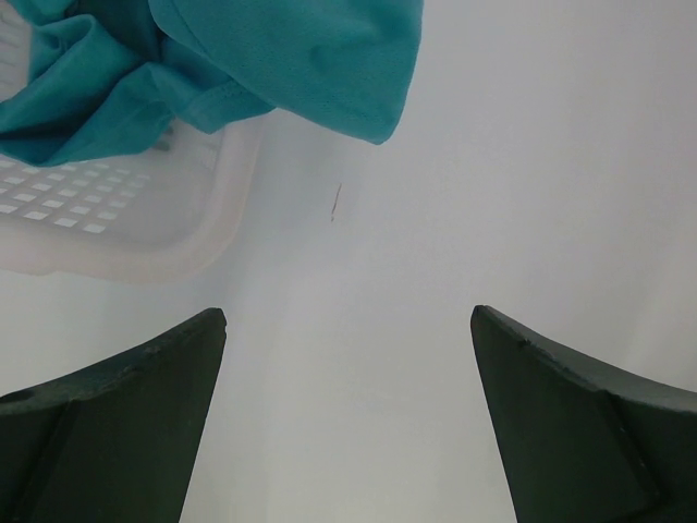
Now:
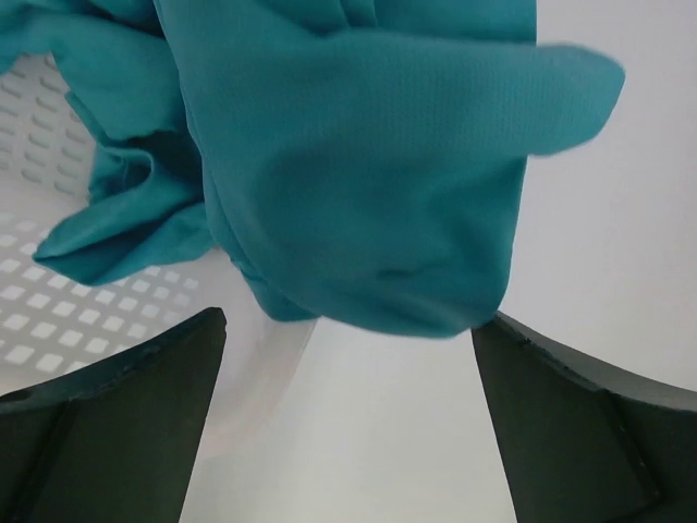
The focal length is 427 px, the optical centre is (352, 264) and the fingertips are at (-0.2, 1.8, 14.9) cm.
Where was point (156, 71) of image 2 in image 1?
out of view
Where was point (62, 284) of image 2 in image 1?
[9, 165]
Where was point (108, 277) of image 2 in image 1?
[56, 159]
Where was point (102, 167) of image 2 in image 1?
[41, 56]
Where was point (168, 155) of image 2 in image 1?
[107, 16]
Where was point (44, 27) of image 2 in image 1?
out of view
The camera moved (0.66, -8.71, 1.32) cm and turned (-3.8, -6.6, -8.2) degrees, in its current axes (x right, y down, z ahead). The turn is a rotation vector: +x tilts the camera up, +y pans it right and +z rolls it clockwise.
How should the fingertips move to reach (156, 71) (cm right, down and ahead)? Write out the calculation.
In image 1: out of view, so can't triangulate
Depth by eye ≈ 15.7 cm
Right of the camera = (x − centre x) × depth / focal length = (156 − 352) × 15.7 / 427 = -7.2 cm
Down from the camera = (y − centre y) × depth / focal length = (71 − 264) × 15.7 / 427 = -7.1 cm
Offset = (right, down, depth) − fingertips = (-7.2, -7.1, 15.7) − (-0.2, 1.8, 14.9) = (-7.0, -8.9, 0.8) cm
Between the fingers? no
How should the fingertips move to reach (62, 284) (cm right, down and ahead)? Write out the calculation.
In image 1: (9, 165)
Lens distortion: small
With the camera's turn undone = (9, 165) rotated by (3.8, 6.6, 8.2) degrees = (95, 102)
Disparity in y = 102 − 284 = -182 px
Pixels from centre = 102 − 264 = -162 px
Depth = (focal length × move down − pixels from centre × move ahead) / disparity = (427 × (-8.71) − (-162) × 1.32) / (-182) = (-3719.17 − (-213.84)) / (-182) = -3505.33 / (-182) = 19.3 cm
Right of the camera ≈ -13.3 cm
Down from the camera ≈ 0.9 cm
Offset = (right, down, depth) − fingertips = (-13.3, 0.9, 19.3) − (-0.2, 1.8, 14.9) = (-13.1, -0.9, 4.4) cm
Between the fingers? no
